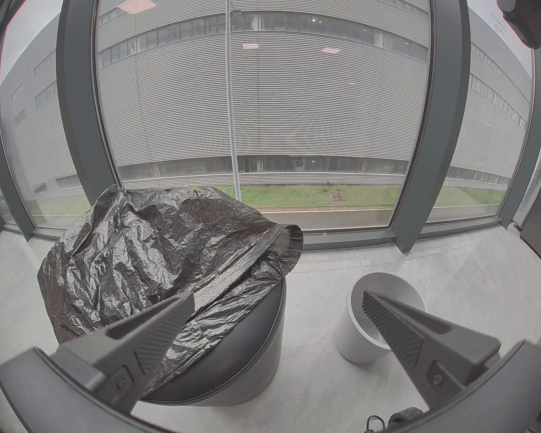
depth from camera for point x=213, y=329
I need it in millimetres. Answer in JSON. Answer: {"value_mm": 147}
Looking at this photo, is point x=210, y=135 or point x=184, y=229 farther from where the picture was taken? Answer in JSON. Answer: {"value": "point x=210, y=135"}
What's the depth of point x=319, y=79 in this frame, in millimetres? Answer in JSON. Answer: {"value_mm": 520}
